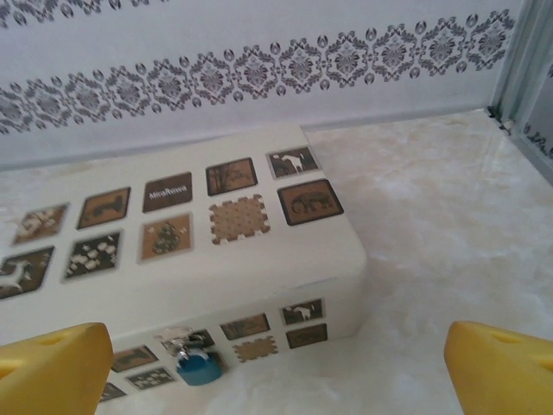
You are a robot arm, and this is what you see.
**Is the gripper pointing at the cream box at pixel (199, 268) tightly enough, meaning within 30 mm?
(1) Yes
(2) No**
2

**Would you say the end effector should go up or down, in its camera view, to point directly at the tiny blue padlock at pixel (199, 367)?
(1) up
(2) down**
2

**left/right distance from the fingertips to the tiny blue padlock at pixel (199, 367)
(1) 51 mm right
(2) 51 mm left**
2

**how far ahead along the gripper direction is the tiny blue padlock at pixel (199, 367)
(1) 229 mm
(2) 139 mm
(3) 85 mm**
3

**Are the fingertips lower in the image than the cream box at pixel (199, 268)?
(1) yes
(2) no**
1

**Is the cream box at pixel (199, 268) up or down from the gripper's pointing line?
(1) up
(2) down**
2

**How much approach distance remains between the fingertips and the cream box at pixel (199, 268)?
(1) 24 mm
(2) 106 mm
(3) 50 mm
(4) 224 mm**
2

